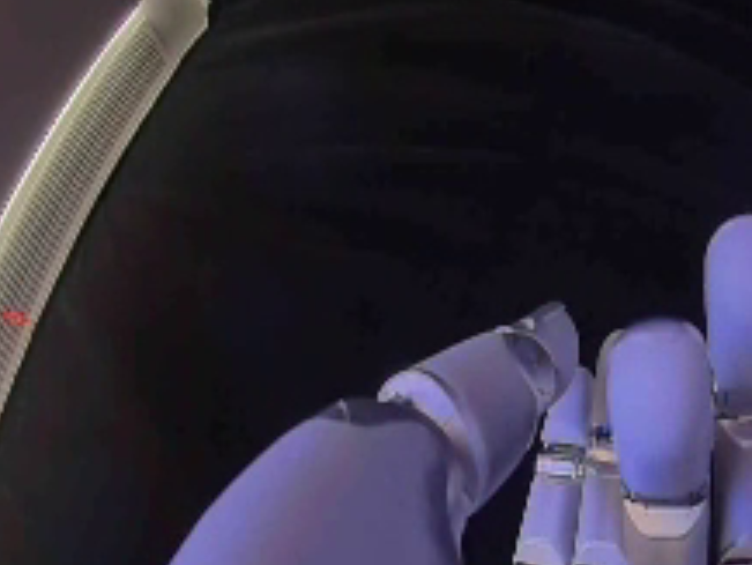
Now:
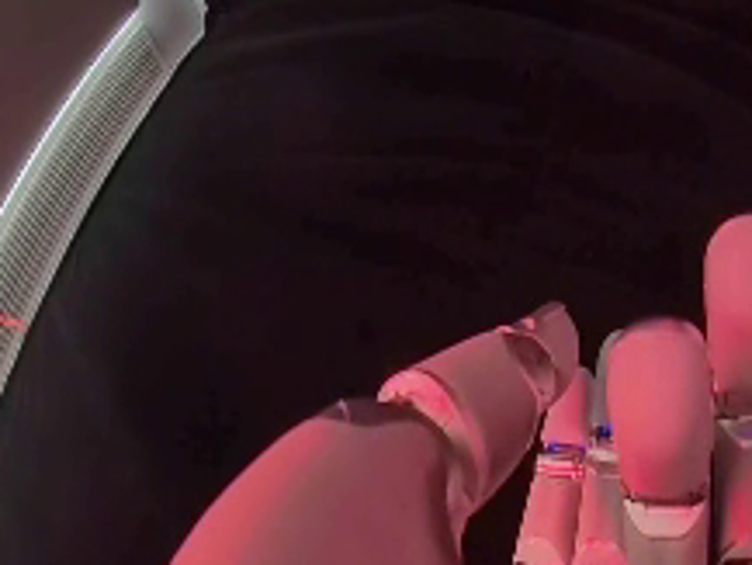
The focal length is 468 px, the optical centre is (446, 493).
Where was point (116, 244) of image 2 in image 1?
[121, 238]
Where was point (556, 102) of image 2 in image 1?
[561, 88]
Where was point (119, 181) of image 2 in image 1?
[124, 177]
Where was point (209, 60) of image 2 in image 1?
[212, 52]
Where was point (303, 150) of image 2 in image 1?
[308, 141]
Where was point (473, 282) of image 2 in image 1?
[480, 269]
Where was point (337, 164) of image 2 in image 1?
[343, 154]
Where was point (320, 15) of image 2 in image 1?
[323, 6]
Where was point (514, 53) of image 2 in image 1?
[518, 40]
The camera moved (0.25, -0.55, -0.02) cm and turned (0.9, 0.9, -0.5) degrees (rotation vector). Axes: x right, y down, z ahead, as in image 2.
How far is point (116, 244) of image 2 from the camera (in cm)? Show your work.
Same point in image 1: (121, 238)
Lens distortion: too large to triangulate
Depth ~ 97.7 cm
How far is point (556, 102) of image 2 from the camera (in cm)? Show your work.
Same point in image 1: (561, 88)
Lens distortion: too large to triangulate
Depth ~ 83.1 cm
